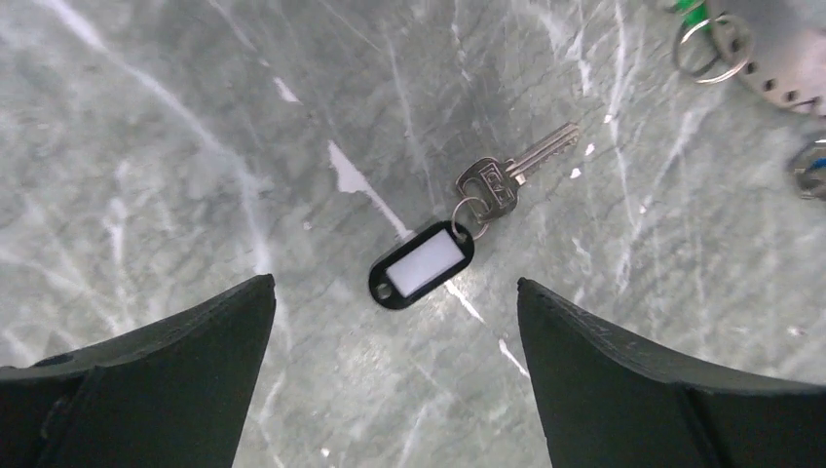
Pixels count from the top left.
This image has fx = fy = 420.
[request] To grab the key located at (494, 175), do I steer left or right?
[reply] right
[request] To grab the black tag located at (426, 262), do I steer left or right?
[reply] right
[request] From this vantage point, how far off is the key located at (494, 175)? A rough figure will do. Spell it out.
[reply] one hundred sixty-nine millimetres
